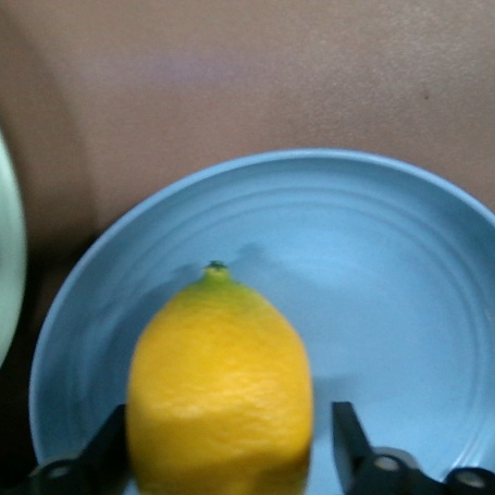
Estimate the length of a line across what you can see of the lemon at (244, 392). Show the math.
Real size ≈ 5.4 cm
Endpoints: (127, 392), (312, 392)
Size in pixels = 312 - 127 = 185 px
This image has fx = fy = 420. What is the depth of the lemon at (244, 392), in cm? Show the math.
Distance from the camera = focal length × real size / size in pixels = 420 × 5.4 / 185 = 12.3 cm
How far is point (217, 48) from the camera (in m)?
0.144
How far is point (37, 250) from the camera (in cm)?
15.4
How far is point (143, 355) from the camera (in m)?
0.123
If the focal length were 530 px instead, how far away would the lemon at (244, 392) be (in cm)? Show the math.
Distance from the camera = focal length × real size / size in pixels = 530 × 5.4 / 185 = 15.5 cm
